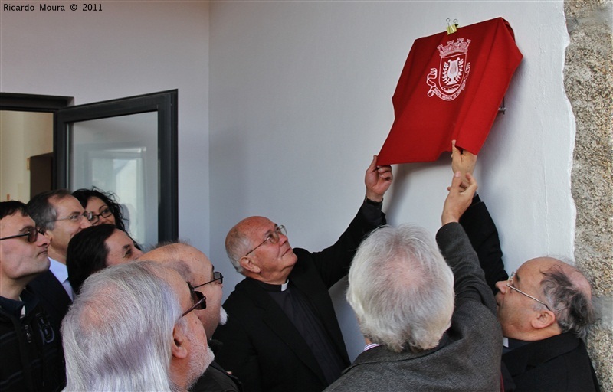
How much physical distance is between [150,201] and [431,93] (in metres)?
2.13

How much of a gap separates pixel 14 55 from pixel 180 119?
112cm

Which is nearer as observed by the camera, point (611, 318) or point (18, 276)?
point (611, 318)

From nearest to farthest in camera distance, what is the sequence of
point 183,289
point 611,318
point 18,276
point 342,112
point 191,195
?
point 183,289 → point 611,318 → point 18,276 → point 342,112 → point 191,195

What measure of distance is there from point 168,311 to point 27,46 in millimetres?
3272

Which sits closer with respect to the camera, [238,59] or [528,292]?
[528,292]

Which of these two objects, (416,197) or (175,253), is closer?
(175,253)

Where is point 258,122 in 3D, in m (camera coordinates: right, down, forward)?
(-0.29, -0.45, 3.62)

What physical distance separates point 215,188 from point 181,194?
259 mm

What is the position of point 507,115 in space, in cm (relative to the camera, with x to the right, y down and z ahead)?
(67, -27, 200)

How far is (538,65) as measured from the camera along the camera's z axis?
1.87m

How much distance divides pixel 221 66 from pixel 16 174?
10.6ft

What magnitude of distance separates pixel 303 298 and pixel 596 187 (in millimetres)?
1289

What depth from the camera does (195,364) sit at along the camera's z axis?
1.33m

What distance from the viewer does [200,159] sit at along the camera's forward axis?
436 cm

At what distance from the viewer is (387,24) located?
2562 mm

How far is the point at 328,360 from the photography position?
7.97 ft

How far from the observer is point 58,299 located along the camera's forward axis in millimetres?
2447

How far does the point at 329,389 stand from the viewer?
1.45 meters

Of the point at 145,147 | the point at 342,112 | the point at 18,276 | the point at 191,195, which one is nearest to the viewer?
the point at 18,276

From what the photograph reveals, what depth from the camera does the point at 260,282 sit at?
2.53 m

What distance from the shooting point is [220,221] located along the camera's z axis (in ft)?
13.7

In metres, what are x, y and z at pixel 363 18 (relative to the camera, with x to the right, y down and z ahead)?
(0.26, -0.80, 2.71)
